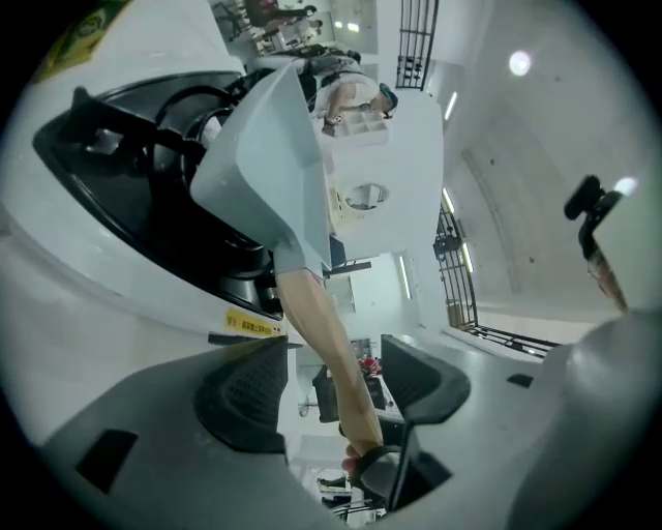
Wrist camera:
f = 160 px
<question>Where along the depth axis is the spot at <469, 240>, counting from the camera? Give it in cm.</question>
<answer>557.2 cm</answer>
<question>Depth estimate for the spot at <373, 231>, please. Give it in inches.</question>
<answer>79.5 in</answer>
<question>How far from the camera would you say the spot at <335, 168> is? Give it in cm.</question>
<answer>220.6 cm</answer>
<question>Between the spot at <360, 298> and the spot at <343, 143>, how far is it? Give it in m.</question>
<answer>3.862 m</answer>
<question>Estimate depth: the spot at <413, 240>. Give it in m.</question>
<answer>1.966 m</answer>
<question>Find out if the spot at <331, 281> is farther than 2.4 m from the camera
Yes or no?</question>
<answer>Yes</answer>
